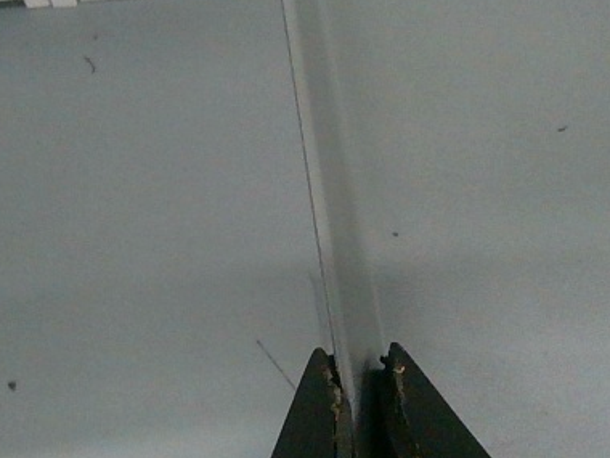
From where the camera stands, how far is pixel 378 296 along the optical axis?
0.354 feet

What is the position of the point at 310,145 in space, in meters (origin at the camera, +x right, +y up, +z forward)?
(0.001, 0.014, 0.105)

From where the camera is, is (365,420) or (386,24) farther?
(386,24)

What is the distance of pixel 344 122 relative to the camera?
0.402 feet

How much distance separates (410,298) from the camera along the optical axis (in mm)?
110

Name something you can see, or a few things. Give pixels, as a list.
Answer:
- grey floor (60,229)

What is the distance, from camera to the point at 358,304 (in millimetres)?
89

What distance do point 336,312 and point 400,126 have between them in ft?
0.159

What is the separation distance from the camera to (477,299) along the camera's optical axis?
0.359ft

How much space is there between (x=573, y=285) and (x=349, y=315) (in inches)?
1.76

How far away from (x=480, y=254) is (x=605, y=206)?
0.087ft

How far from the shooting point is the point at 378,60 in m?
0.131

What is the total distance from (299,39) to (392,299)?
0.164ft

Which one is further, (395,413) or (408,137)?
(408,137)

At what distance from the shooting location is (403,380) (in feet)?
0.279

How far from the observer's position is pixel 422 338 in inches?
4.28

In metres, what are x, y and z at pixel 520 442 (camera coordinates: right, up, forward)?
(0.034, -0.033, 0.102)
